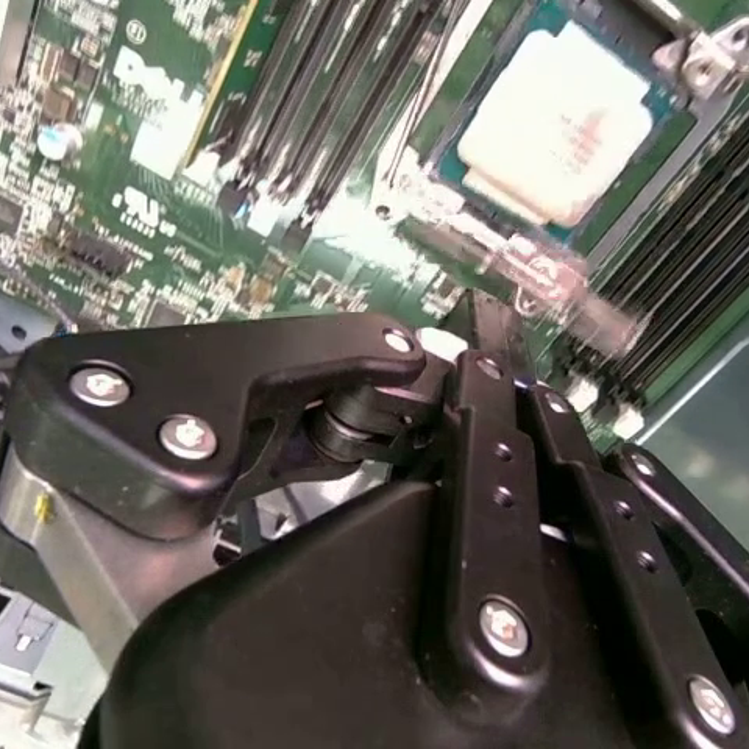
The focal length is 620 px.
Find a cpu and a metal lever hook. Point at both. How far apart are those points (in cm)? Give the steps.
Cpu: at (570, 117), depth ≈ 17.0 cm
Metal lever hook: at (702, 60), depth ≈ 16.4 cm
Difference across the image ≈ 3.7 cm
Depth difference = 17.0 - 16.4 = 0.6 cm
Distance = sqrt(difference across the image^2 + depth difference^2) = sqrt(3.7^2 + 0.6^2) = 3.7 cm
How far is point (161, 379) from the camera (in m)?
0.079
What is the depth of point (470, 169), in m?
0.179
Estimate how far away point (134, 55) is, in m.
0.172
